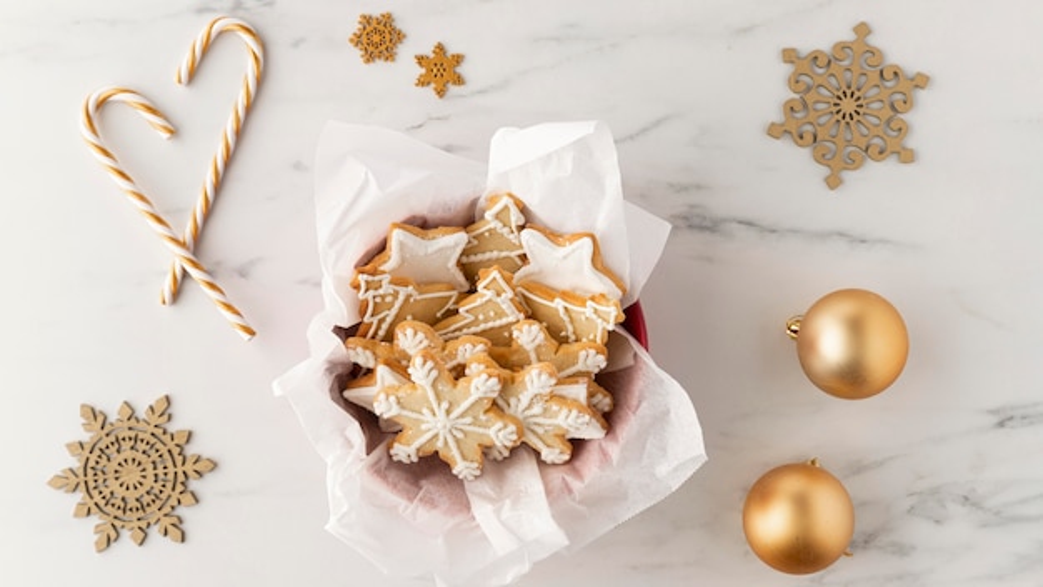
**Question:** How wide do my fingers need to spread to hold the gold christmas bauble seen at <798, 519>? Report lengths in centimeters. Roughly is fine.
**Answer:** ~6cm

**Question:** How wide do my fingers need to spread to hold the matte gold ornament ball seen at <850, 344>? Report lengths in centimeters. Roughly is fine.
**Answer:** ~6cm

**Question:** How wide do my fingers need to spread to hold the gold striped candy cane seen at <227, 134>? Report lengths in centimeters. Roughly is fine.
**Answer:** ~4cm

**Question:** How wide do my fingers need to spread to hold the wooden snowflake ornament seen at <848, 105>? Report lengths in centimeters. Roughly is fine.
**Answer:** ~9cm

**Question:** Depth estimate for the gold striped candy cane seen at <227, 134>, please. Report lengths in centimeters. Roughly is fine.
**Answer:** ~90cm

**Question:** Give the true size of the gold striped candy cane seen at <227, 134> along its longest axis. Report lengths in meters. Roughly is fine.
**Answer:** ~0.16m

